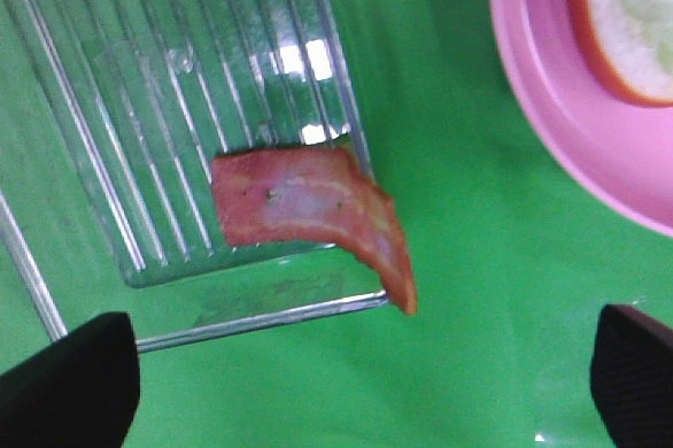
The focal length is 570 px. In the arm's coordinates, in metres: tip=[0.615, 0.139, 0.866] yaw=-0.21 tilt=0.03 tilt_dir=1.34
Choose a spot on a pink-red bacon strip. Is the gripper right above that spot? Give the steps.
Pink-red bacon strip: pixel (304, 193)
Spot straight below the gripper: (361, 210)
Gap right in the image ≈ -0.023 m
Gap up in the image ≈ -0.007 m (as if seen from straight overhead; perspective puts the point's pixel above the landing spot)
Image right, in the arm's axes = (cos(yaw), sin(yaw)) = (cos(-0.21), sin(-0.21)) = (0.978, -0.208)
Image up, in the arm's axes = (-sin(yaw), cos(yaw)) = (0.208, 0.978)
Move = gap right × image right + gap up × image up = -0.023 × (0.978, -0.208) + (-0.007) × (0.208, 0.978) = (-0.024, -0.002) m
Goal = tip + move = (0.615, 0.139) + (-0.024, -0.002) = (0.591, 0.137) m
Distance to move = √((-0.024)² + (-0.002)²) = 0.024 m
Lined up (within 0.02 m)? 0.024 ≥ 0.02, so no
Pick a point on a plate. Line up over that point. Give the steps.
Plate: pixel (659, 164)
Spot straight below the gripper: (361, 210)
Gap right in the image ≈ 0.120 m
Gap up in the image ≈ 0.010 m
Image right, in the arm's axes = (cos(yaw), sin(yaw)) = (cos(-0.21), sin(-0.21)) = (0.978, -0.208)
Image up, in the arm's axes = (-sin(yaw), cos(yaw)) = (0.208, 0.978)
Move = gap right × image right + gap up × image up = 0.120 × (0.978, -0.208) + 0.010 × (0.208, 0.978) = (0.119, -0.015) m
Goal = tip + move = (0.615, 0.139) + (0.119, -0.015) = (0.734, 0.124) m
Distance to move = √(0.119² + (-0.015)²) = 0.120 m
Lined up before the move (within 0.02 m)? 0.120 ≥ 0.02, so no
